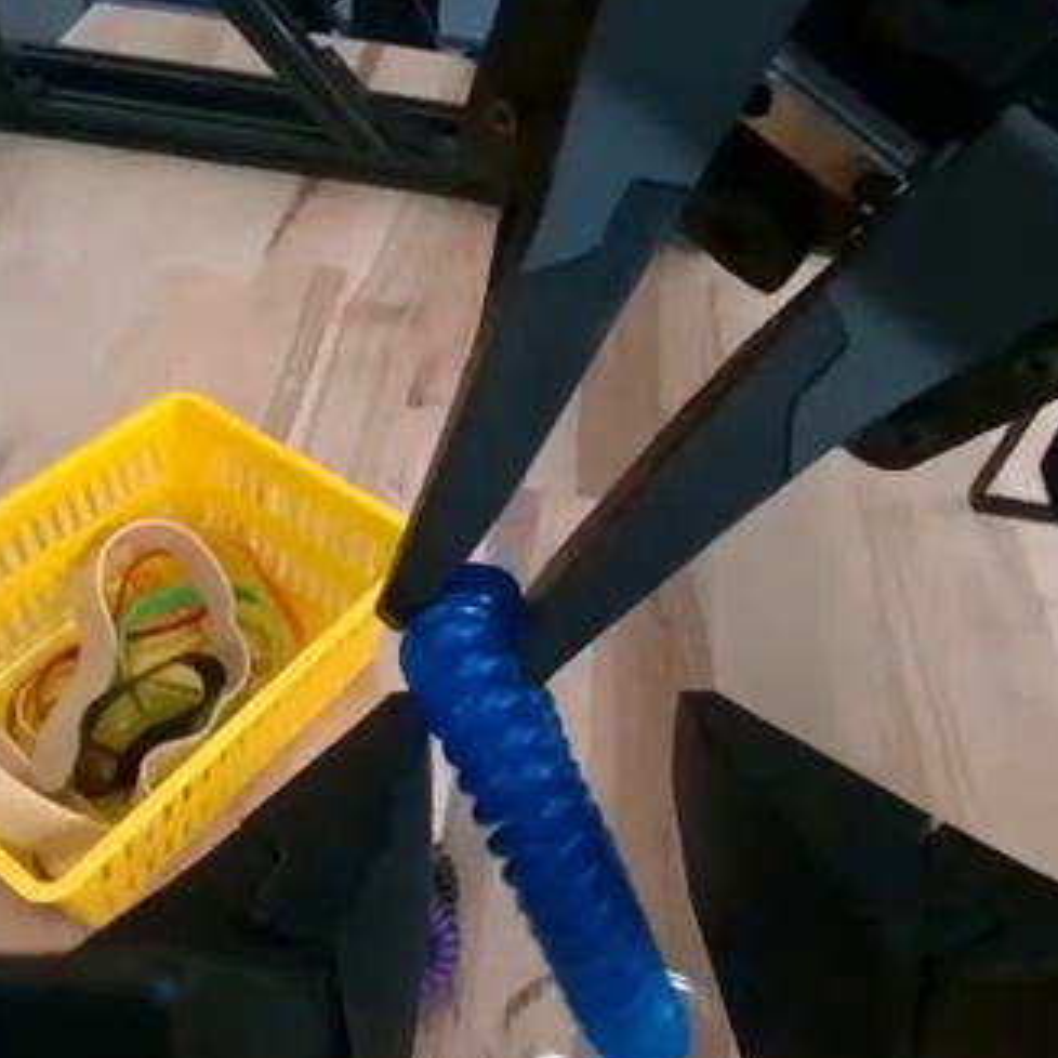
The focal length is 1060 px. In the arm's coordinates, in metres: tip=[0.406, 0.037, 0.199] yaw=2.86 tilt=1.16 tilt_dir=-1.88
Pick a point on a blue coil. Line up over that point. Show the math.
Blue coil: at (491, 712)
Going straight down, the gripper lands at: (573, 728)
Offset right in the image ≈ -0.009 m
Offset up in the image ≈ -0.007 m
Image right, in the arm's axes = (cos(yaw), sin(yaw)) = (cos(2.86), sin(2.86)) = (-0.961, 0.278)
Image up, in the arm's axes = (-sin(yaw), cos(yaw)) = (-0.278, -0.961)
Move = offset right × image right + offset up × image up = -0.009 × (-0.961, 0.278) + (-0.007) × (-0.278, -0.961) = (0.011, 0.004) m
Target = tip + move = (0.406, 0.037) + (0.011, 0.004) = (0.417, 0.041) m
Length of the move = √(0.011² + 0.004²) = 0.012 m
Lined up to begin with (within 0.02 m)? 0.012 < 0.02, so yes
